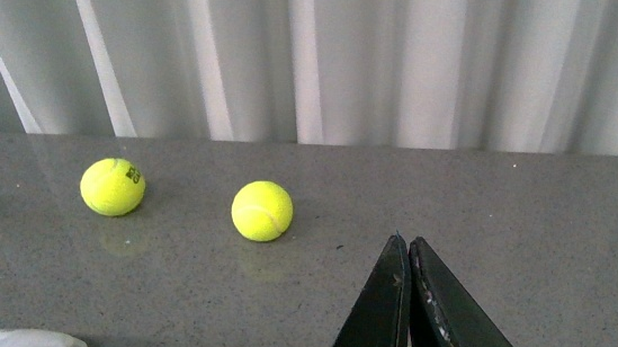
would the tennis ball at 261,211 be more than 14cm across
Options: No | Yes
No
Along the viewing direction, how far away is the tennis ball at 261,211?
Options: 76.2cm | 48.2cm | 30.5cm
48.2cm
